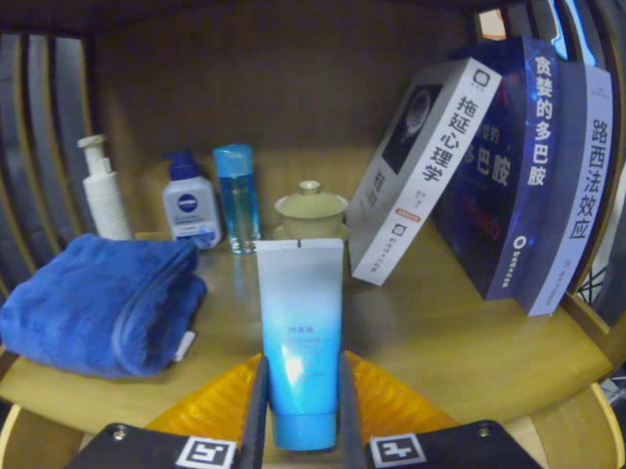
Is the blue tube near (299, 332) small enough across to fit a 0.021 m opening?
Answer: no
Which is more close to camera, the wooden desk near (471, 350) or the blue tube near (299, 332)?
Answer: the blue tube
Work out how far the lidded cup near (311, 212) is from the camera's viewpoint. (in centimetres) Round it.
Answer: 33 cm
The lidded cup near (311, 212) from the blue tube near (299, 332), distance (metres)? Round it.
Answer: 0.21 m
